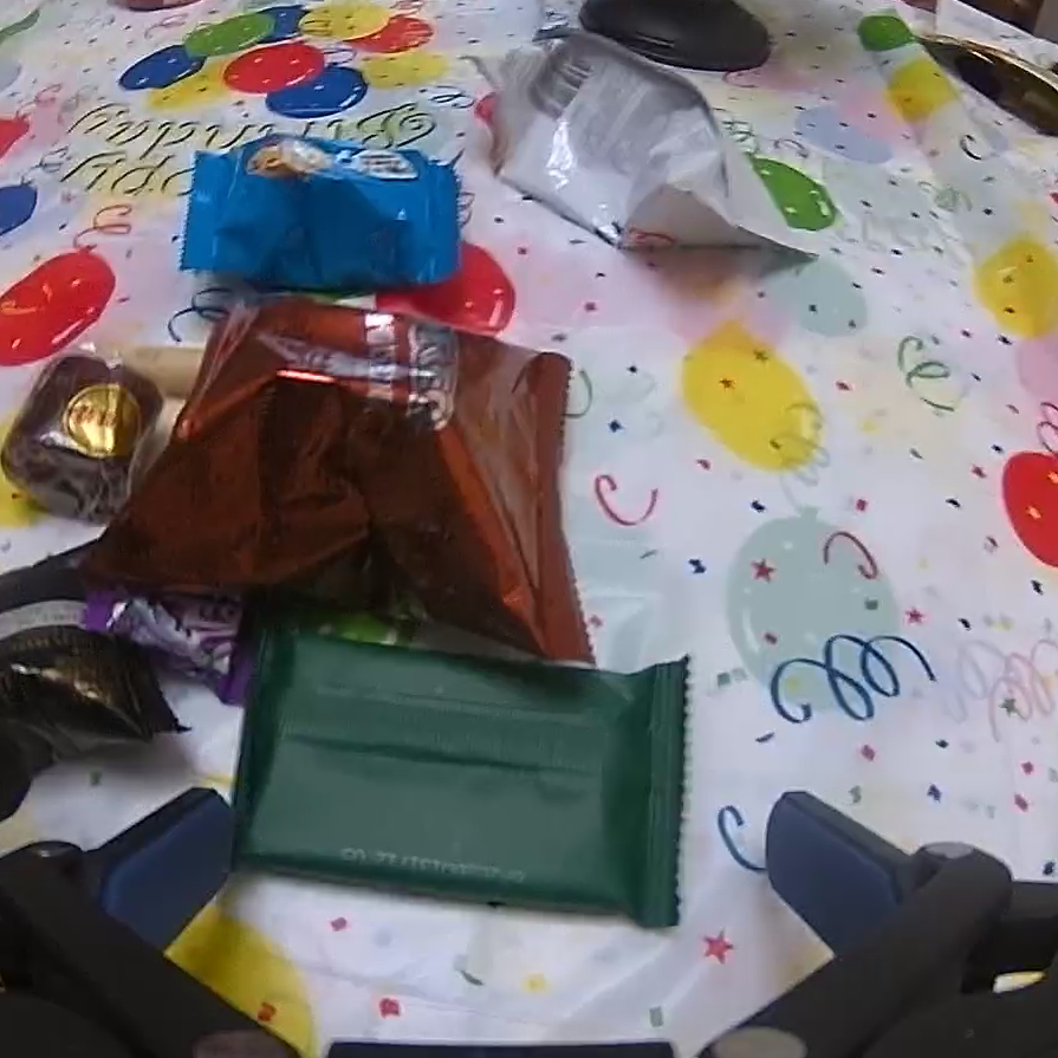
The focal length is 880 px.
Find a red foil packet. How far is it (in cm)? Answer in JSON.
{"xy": [348, 459], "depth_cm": 15.7}
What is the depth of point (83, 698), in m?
0.151
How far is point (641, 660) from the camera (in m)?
0.187
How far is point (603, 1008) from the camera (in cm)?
14.9
